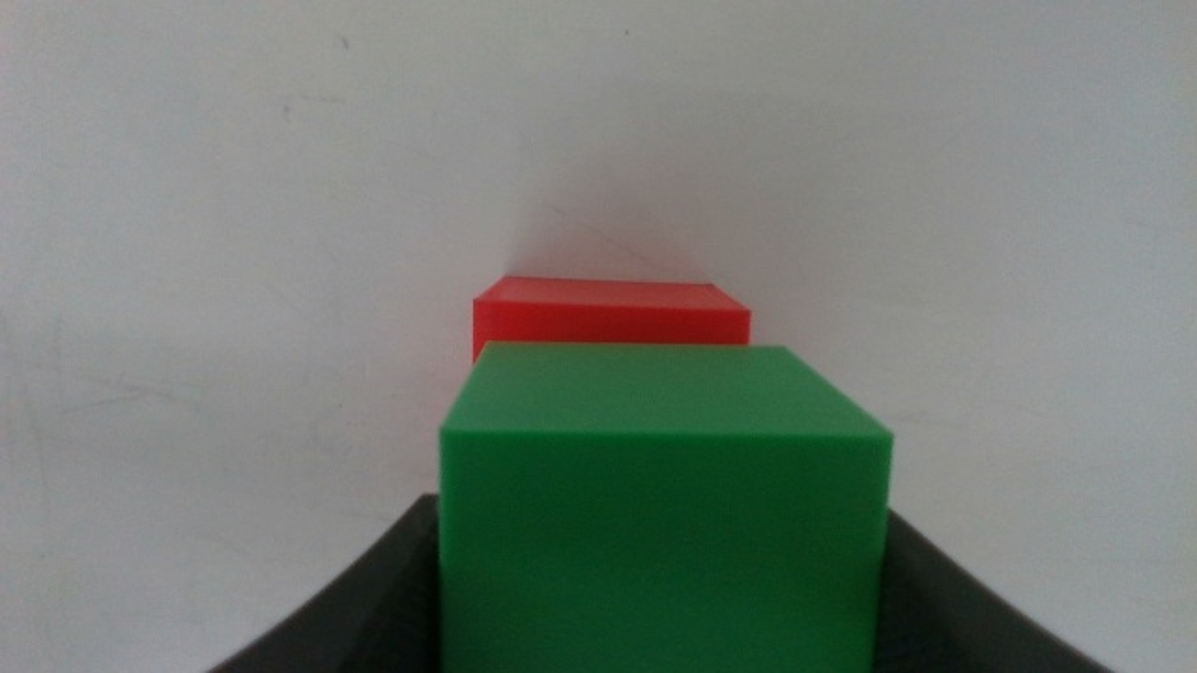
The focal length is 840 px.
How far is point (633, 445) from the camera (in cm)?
10.5
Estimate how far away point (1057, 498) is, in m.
0.209
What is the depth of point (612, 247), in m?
0.194
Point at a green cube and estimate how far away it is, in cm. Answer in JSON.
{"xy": [666, 470], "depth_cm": 10.6}
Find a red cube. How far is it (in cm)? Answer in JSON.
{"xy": [533, 309], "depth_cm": 17.2}
